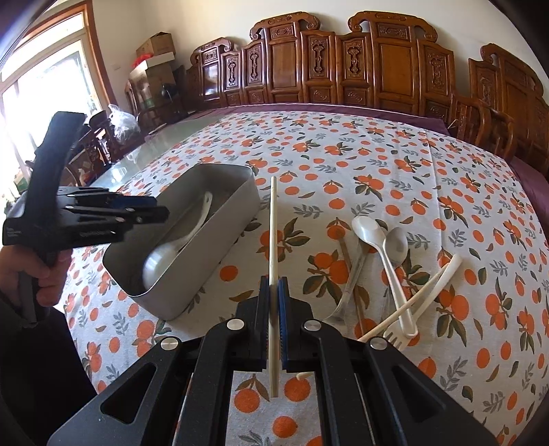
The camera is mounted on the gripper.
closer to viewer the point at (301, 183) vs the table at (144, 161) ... the point at (301, 183)
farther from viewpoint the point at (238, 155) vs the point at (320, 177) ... the point at (238, 155)
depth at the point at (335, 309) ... 6.7 in
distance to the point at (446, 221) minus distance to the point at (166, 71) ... -45.7 in
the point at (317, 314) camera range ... 6.8 in
